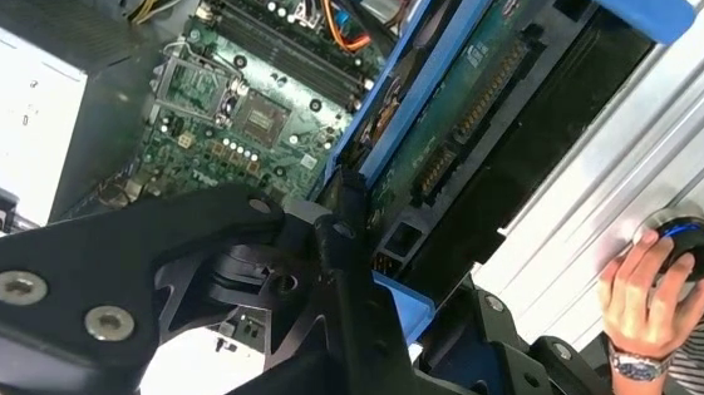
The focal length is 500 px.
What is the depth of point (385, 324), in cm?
9.2
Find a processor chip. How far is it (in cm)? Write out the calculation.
Pixel: (262, 118)
Edges: (241, 107), (282, 130)
Size in the image = sqrt((282 - 241)^2 + (130 - 107)^2) = 47 px
Actual size ≈ 4.2 cm
Depth = focal length * actual size / size in the image = 500 * 4.2 / 47 = 44.7 cm
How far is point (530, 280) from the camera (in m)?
0.56
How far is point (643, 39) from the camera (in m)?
0.10
